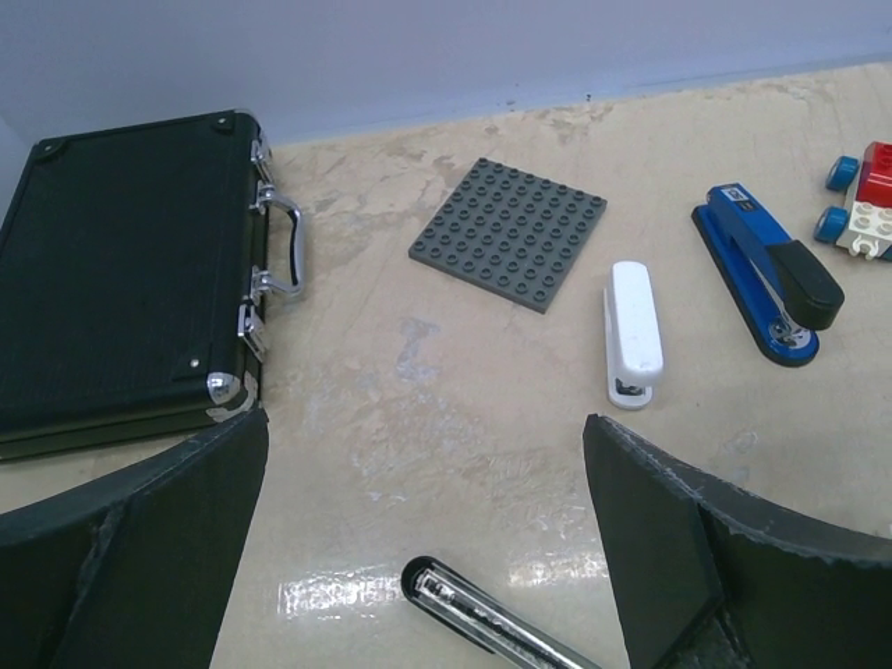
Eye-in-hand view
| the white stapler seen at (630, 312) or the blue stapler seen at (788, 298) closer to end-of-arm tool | The white stapler. |
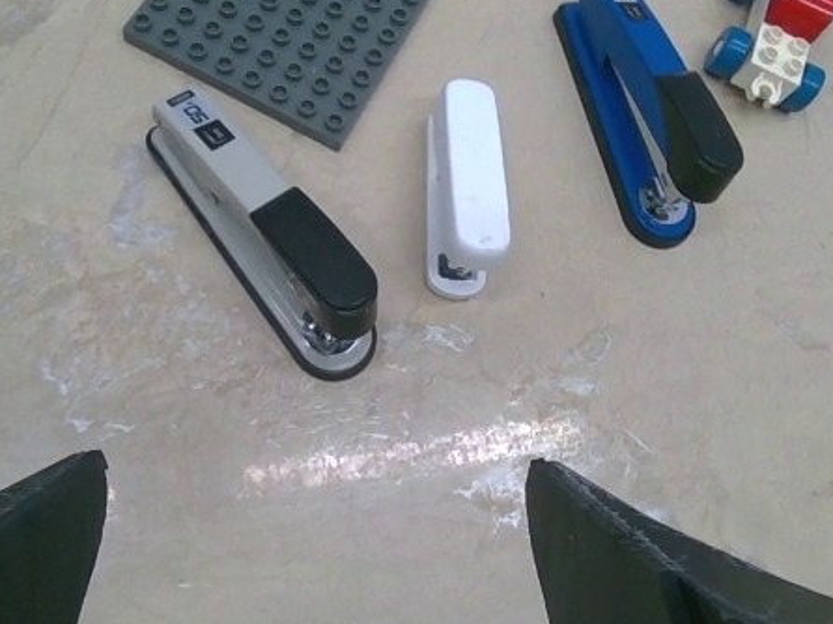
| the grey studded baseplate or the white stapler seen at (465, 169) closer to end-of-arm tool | The white stapler. |
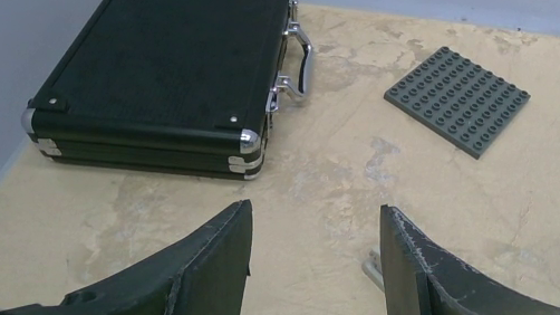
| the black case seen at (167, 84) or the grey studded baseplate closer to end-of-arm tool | The black case. |
